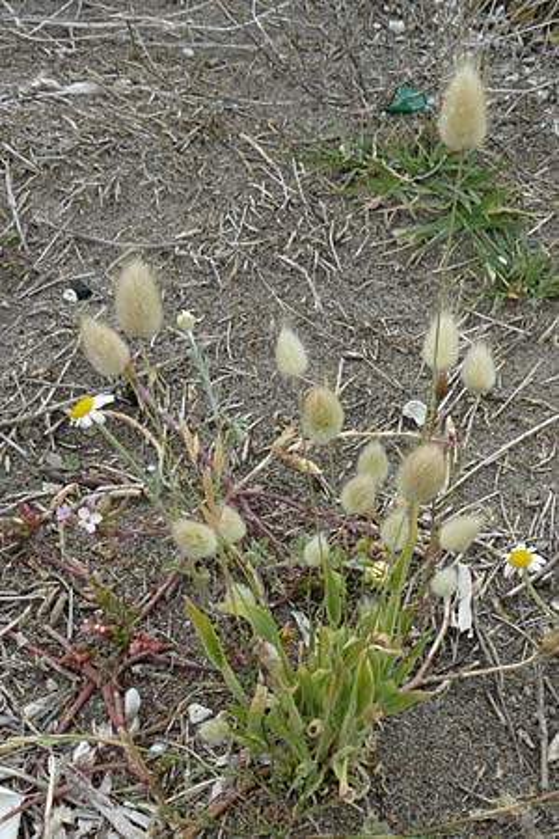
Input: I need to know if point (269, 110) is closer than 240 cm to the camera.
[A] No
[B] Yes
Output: B
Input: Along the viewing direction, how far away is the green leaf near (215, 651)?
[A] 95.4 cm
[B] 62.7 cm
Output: B
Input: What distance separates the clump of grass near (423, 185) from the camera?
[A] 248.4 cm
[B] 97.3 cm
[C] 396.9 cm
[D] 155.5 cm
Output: B
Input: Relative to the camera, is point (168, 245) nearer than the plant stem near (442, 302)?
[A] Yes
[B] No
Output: B
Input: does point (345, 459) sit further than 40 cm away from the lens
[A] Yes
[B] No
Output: A
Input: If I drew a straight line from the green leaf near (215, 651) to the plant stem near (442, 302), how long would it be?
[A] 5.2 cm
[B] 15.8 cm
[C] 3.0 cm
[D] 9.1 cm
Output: B
